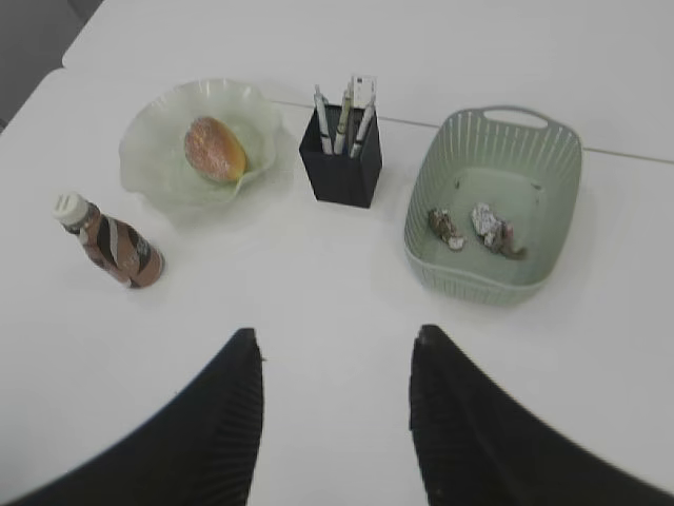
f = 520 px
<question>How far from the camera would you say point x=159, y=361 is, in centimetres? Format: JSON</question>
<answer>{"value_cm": 59.4}</answer>
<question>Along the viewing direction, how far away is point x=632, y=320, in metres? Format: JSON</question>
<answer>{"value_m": 0.527}</answer>
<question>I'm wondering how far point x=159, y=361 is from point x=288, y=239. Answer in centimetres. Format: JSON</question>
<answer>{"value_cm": 20.3}</answer>
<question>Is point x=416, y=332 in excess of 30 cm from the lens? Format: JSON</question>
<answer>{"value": true}</answer>
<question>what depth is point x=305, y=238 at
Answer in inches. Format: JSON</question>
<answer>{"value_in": 25.1}</answer>
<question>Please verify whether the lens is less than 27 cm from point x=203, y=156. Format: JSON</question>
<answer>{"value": false}</answer>
